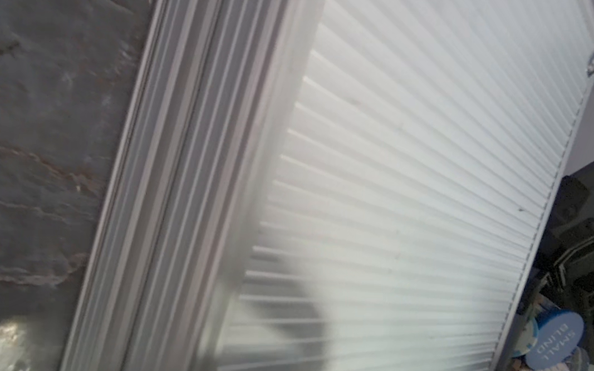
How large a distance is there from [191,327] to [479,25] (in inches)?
4.74

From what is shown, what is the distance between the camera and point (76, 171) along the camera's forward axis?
102 mm

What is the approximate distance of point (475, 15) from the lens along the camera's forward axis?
0.13 metres

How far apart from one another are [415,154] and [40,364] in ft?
0.43

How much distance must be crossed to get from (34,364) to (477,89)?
0.17 m

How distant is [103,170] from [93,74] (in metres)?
0.03

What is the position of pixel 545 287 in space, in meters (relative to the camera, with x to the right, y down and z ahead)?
(0.176, 0.072, 0.327)

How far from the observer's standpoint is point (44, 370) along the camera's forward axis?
105mm

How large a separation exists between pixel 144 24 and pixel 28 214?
6.5cm

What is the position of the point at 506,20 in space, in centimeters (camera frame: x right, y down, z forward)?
(6.7, -5.2, 14.7)

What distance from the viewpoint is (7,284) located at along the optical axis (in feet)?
0.30

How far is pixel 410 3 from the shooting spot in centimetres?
10.5

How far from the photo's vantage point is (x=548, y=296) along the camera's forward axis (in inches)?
12.92

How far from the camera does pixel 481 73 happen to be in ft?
0.46

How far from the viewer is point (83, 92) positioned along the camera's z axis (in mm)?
100

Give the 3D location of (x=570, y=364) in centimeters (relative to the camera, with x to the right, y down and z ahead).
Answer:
(21.4, 13.8, 36.2)

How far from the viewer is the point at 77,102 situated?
0.10 m
